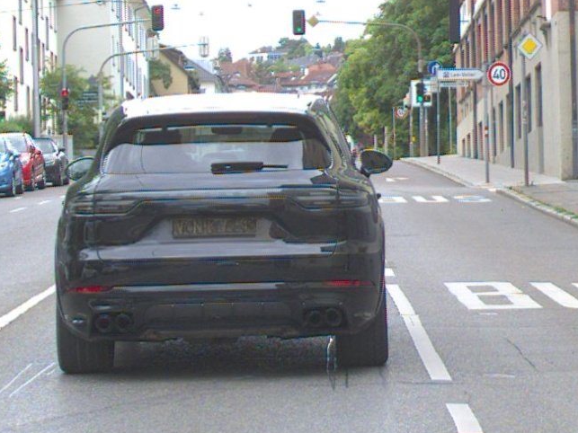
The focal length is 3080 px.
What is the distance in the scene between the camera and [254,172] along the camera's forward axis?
17321mm

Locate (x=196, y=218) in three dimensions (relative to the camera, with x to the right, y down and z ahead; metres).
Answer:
(-0.52, 0.01, 17.34)

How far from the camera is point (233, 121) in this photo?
1766cm

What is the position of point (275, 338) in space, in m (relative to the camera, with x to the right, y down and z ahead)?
(-0.08, 0.68, 17.34)

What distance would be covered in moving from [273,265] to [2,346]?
426cm

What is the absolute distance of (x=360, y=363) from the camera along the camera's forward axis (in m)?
17.9

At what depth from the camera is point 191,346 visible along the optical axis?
687 inches

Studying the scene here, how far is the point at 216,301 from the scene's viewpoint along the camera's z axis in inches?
681

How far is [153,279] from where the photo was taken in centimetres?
1747

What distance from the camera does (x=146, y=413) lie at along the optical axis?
54.3ft

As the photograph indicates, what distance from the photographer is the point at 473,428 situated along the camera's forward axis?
15416mm

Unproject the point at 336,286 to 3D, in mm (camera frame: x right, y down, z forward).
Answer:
(266, 388, 17302)

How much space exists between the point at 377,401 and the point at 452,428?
5.12 ft

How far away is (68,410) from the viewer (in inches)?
656

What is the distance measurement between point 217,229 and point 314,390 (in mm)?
1190

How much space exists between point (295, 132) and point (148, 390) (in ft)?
5.60
